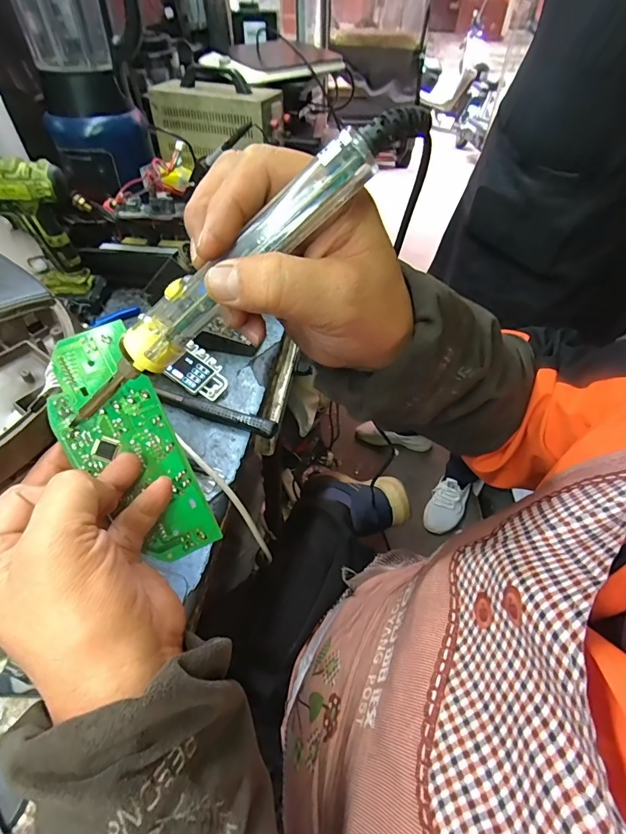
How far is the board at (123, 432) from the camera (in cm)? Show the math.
Edge pixels: (69, 337), (175, 561)
True size across the line of sight: about 15.7 cm
Apparent size = sqrt((175 - 69)^2 + (561 - 337)^2) = 248 px
Focal length: about 420 px
Distance from the camera = focal length * true size / apparent size = 420 * 15.7 / 248 = 26.6 cm
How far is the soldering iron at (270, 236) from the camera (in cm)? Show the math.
Edge pixels: (73, 426), (429, 109)
True size across the line of sight: about 22.4 cm
Apparent size = sqrt((429 - 73)^2 + (426 - 109)^2) = 477 px
Distance from the camera = focal length * true size / apparent size = 420 * 22.4 / 477 = 19.7 cm
